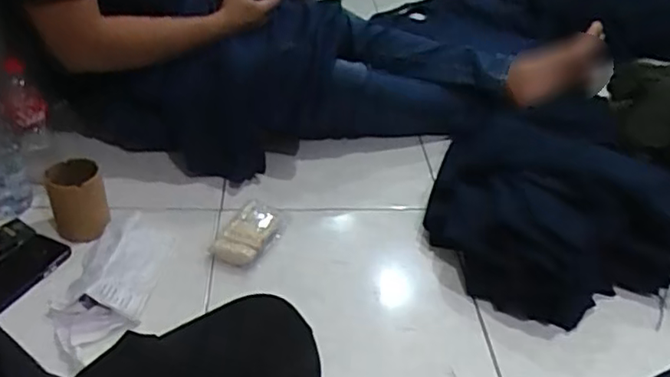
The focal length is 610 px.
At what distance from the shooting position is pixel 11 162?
3.187ft

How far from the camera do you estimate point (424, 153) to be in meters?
1.21

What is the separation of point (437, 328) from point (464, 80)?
63.2cm

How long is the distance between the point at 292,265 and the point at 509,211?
341 mm

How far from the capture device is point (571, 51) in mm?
1343

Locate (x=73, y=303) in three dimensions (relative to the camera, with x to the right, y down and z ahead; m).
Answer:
(-0.361, 0.159, 0.846)

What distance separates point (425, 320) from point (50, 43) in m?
0.76

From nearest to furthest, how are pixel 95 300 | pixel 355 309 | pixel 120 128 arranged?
pixel 95 300, pixel 355 309, pixel 120 128

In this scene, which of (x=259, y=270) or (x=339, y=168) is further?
(x=339, y=168)

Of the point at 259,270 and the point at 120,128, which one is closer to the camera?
the point at 259,270

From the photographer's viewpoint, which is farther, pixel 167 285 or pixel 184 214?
pixel 184 214

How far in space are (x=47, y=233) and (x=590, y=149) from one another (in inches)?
36.56

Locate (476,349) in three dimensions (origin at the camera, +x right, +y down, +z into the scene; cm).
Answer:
(19.6, 22.3, 84.9)

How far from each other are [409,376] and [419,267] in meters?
0.20

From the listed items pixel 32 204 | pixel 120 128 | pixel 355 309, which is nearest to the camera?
pixel 355 309

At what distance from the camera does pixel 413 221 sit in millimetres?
1062

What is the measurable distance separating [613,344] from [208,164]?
2.457ft

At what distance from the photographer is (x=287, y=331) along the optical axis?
62.4 centimetres

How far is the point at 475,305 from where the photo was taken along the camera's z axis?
91.9 cm

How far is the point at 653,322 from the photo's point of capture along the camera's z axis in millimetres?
918

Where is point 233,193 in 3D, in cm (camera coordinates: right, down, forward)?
(-18.3, 0.9, 110.6)

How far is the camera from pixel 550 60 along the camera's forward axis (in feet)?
4.46

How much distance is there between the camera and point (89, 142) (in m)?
1.14
